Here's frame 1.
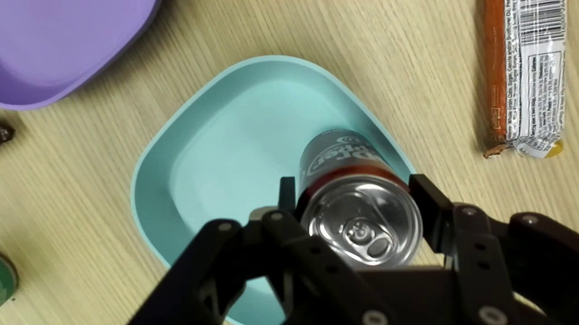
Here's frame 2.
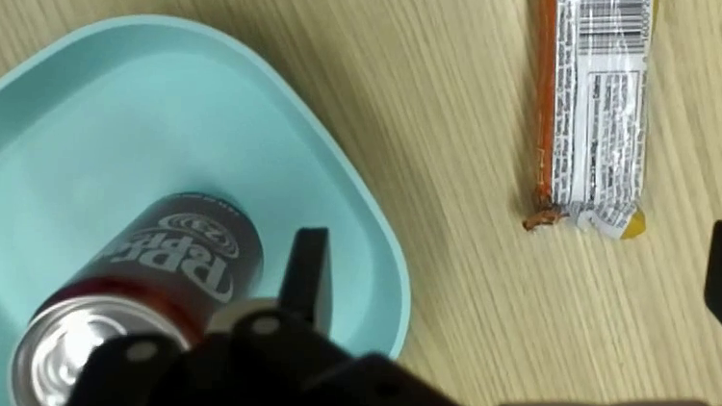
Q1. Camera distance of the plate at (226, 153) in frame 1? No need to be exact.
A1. 25 centimeters

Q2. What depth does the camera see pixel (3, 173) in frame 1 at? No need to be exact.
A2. 27 centimeters

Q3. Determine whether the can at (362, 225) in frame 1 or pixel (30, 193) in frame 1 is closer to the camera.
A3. the can at (362, 225) in frame 1

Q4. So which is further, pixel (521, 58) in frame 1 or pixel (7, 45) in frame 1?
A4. pixel (7, 45) in frame 1

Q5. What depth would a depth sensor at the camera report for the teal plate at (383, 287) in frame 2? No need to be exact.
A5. 30 centimeters

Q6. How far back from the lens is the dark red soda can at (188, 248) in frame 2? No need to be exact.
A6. 24 centimeters

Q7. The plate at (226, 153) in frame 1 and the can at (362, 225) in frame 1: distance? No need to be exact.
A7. 14 centimeters

